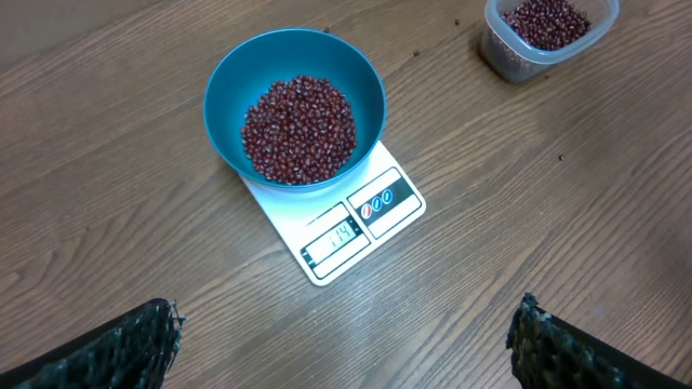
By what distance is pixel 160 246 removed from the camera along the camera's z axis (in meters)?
0.375

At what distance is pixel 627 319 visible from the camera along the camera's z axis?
0.384 metres

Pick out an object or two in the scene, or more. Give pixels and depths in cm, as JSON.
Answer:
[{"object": "scale", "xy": [362, 220], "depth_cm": 37.9}]

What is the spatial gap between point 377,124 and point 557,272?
0.267m

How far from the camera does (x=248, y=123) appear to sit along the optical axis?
1.226 feet

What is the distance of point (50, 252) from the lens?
365 millimetres

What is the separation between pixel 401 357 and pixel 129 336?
0.327 meters

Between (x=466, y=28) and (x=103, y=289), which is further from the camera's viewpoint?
(x=466, y=28)

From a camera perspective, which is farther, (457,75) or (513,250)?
(457,75)

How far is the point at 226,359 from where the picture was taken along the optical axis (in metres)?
0.345

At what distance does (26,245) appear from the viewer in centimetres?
36.6

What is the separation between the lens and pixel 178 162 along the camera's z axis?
405 mm

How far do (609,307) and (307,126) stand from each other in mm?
387

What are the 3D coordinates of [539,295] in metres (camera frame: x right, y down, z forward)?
(0.212, 0.110, 0.385)

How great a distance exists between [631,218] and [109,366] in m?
0.526

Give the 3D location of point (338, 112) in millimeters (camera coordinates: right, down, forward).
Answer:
(-9, -90, 379)

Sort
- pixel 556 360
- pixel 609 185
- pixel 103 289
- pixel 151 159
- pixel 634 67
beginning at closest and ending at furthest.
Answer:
pixel 556 360 < pixel 103 289 < pixel 151 159 < pixel 609 185 < pixel 634 67

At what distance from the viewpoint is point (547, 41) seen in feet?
1.482
